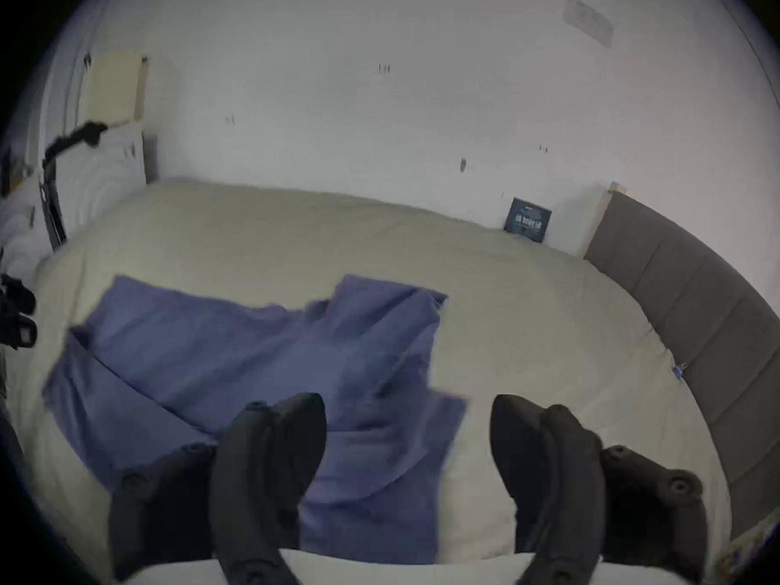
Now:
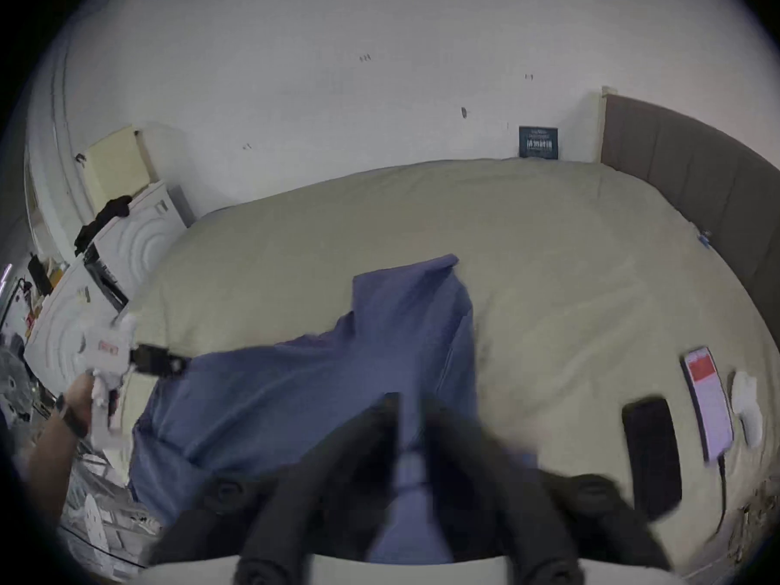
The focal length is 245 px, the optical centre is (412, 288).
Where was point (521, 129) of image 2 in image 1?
[515, 201]
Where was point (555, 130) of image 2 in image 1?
[548, 213]
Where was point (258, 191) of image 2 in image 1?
[225, 173]
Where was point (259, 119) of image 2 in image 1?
[254, 97]
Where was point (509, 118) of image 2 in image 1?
[507, 186]
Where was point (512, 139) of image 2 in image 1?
[502, 209]
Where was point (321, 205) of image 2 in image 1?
[275, 217]
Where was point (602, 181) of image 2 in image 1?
[584, 281]
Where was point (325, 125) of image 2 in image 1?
[316, 129]
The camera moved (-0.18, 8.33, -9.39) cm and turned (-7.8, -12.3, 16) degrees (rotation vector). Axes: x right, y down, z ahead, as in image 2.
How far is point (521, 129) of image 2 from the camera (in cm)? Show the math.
Same point in image 1: (515, 201)
Lens distortion: too large to triangulate
Depth by eye ≈ 78.4 cm
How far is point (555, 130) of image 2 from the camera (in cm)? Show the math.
Same point in image 1: (548, 213)
Lens distortion: too large to triangulate
Depth by eye ≈ 76.0 cm
